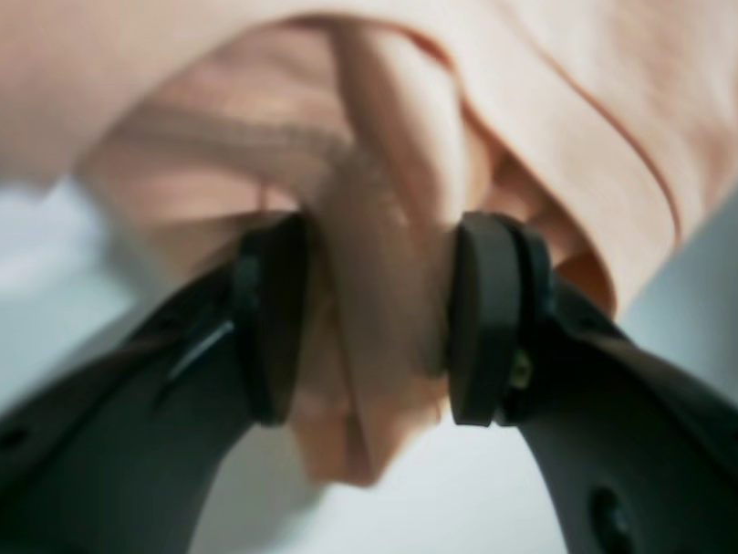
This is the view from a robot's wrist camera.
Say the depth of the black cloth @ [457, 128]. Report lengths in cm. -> Not in frame
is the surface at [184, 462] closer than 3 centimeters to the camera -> Nope
